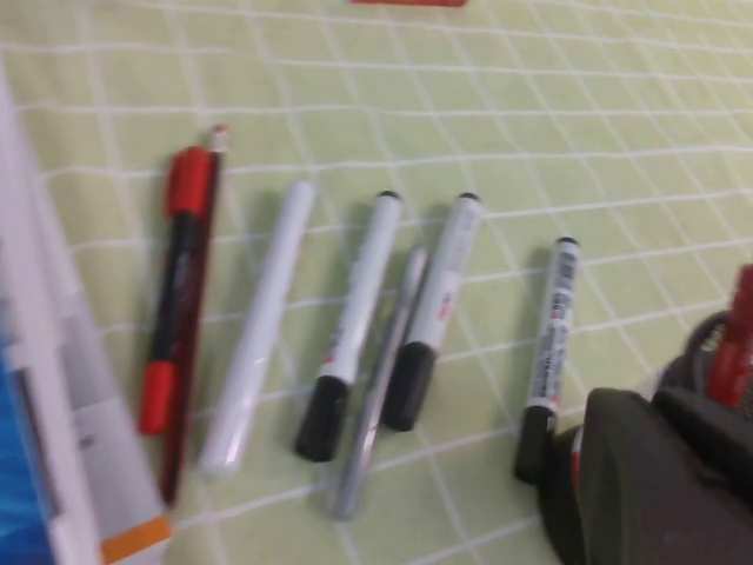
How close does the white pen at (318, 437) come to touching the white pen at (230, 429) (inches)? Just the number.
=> 0.7
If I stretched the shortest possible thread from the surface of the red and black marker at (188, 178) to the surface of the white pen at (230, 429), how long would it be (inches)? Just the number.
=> 0.6
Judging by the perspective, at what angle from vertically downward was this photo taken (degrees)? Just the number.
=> 41
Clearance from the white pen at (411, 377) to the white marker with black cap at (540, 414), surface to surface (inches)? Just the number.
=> 1.7
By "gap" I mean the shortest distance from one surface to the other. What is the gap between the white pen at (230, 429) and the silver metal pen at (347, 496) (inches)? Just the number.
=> 1.5
